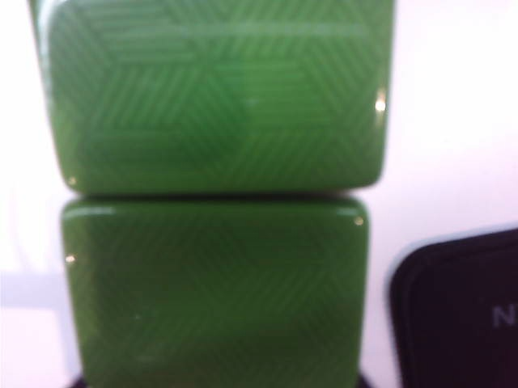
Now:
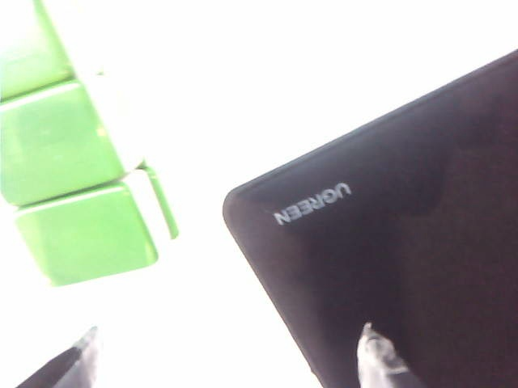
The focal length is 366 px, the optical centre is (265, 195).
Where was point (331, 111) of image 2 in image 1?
out of view
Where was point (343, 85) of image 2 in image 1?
out of view
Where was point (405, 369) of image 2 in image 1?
on the gripper
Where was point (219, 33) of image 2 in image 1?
out of view
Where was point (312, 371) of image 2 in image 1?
out of view
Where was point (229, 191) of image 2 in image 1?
[426, 249]
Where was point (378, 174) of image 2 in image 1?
out of view
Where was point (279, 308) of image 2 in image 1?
out of view
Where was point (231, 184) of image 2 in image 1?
[427, 236]
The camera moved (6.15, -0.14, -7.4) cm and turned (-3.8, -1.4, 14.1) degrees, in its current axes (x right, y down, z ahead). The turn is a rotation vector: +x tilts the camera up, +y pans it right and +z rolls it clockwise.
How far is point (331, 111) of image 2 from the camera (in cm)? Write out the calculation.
Same point in image 1: out of view, so can't triangulate
Depth by eye ≈ 15.9 cm
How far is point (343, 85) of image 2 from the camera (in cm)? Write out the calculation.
Same point in image 1: out of view, so can't triangulate
Depth by eye ≈ 15.5 cm
